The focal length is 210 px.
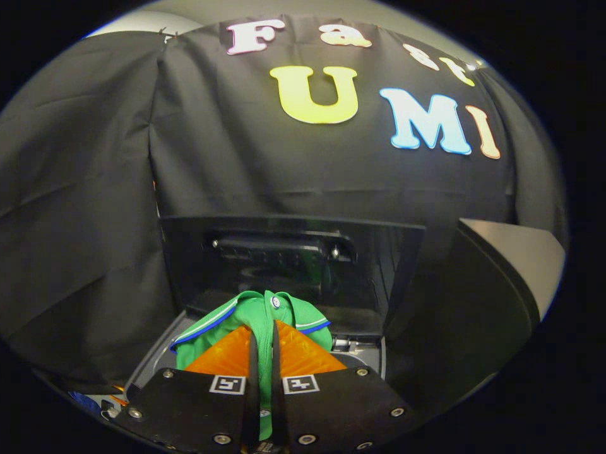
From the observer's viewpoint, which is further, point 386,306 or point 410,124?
point 410,124

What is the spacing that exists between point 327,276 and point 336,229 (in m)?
0.074

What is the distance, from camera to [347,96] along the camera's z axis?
1.982 ft

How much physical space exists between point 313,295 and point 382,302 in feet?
0.339

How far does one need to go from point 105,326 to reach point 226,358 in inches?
29.08

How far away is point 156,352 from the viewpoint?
205mm

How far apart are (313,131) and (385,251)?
0.575 meters

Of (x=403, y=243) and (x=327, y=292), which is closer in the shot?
(x=403, y=243)

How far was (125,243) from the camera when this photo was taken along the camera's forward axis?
48.2 centimetres

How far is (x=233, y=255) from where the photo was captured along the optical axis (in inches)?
10.37

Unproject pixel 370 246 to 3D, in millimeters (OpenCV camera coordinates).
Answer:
(82, 26, 241)

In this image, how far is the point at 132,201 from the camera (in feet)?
1.607

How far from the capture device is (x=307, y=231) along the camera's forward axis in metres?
0.244

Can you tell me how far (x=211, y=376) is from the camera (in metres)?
0.057

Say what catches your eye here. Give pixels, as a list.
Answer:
- green shirt (254,312)

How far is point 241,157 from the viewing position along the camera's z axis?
638 millimetres

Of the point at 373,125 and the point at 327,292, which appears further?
the point at 373,125

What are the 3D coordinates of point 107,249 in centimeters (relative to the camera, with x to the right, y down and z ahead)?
(-60.2, 7.4, 42.6)
